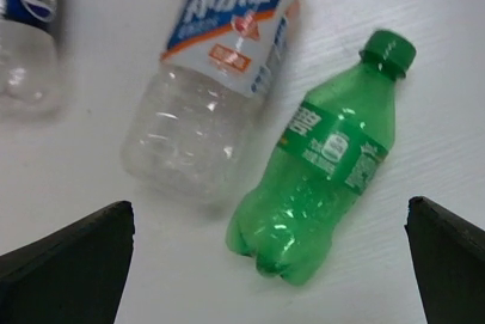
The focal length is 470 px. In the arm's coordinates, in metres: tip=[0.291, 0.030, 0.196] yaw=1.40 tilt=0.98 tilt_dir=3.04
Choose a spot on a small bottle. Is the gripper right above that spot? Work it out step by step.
Small bottle: pixel (1, 55)
Where the gripper would land: (300, 205)
Offset right in the image ≈ -0.183 m
Offset up in the image ≈ 0.093 m
Image right, in the arm's axes = (cos(yaw), sin(yaw)) = (cos(1.40), sin(1.40)) = (0.170, 0.985)
Image up, in the arm's axes = (-sin(yaw), cos(yaw)) = (-0.985, 0.170)
Move = offset right × image right + offset up × image up = -0.183 × (0.170, 0.985) + 0.093 × (-0.985, 0.170) = (-0.123, -0.164) m
New position = tip + move = (0.291, 0.030) + (-0.123, -0.164) = (0.168, -0.134) m
Length of the move = √((-0.123)² + (-0.164)²) = 0.205 m
Lined up (within 0.02 m)? 0.205 ≥ 0.02, so no
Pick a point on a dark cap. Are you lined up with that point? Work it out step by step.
Dark cap: pixel (386, 49)
Where the gripper would land: (300, 205)
Offset right in the image ≈ 0.051 m
Offset up in the image ≈ 0.091 m
Image right, in the arm's axes = (cos(yaw), sin(yaw)) = (cos(1.40), sin(1.40)) = (0.170, 0.985)
Image up, in the arm's axes = (-sin(yaw), cos(yaw)) = (-0.985, 0.170)
Move = offset right × image right + offset up × image up = 0.051 × (0.170, 0.985) + 0.091 × (-0.985, 0.170) = (-0.081, 0.066) m
New position = tip + move = (0.291, 0.030) + (-0.081, 0.066) = (0.210, 0.096) m
Length of the move = √((-0.081)² + 0.066²) = 0.104 m
Lined up (within 0.02 m)? 0.104 ≥ 0.02, so no
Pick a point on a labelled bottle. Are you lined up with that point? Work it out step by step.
Labelled bottle: pixel (225, 53)
Where the gripper would land: (300, 205)
Offset right in the image ≈ -0.039 m
Offset up in the image ≈ 0.085 m
Image right, in the arm's axes = (cos(yaw), sin(yaw)) = (cos(1.40), sin(1.40)) = (0.170, 0.985)
Image up, in the arm's axes = (-sin(yaw), cos(yaw)) = (-0.985, 0.170)
Move = offset right × image right + offset up × image up = -0.039 × (0.170, 0.985) + 0.085 × (-0.985, 0.170) = (-0.090, -0.024) m
New position = tip + move = (0.291, 0.030) + (-0.090, -0.024) = (0.201, 0.006) m
Length of the move = √((-0.090)² + (-0.024)²) = 0.093 m
Lined up (within 0.02 m)? 0.093 ≥ 0.02, so no
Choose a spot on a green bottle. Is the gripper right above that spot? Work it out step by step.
Green bottle: pixel (338, 136)
Where the gripper would land: (300, 205)
Offset right in the image ≈ 0.022 m
Offset up in the image ≈ 0.038 m
Image right, in the arm's axes = (cos(yaw), sin(yaw)) = (cos(1.40), sin(1.40)) = (0.170, 0.985)
Image up, in the arm's axes = (-sin(yaw), cos(yaw)) = (-0.985, 0.170)
Move = offset right × image right + offset up × image up = 0.022 × (0.170, 0.985) + 0.038 × (-0.985, 0.170) = (-0.034, 0.028) m
New position = tip + move = (0.291, 0.030) + (-0.034, 0.028) = (0.257, 0.058) m
Length of the move = √((-0.034)² + 0.028²) = 0.044 m
Lined up (within 0.02 m)? 0.044 ≥ 0.02, so no
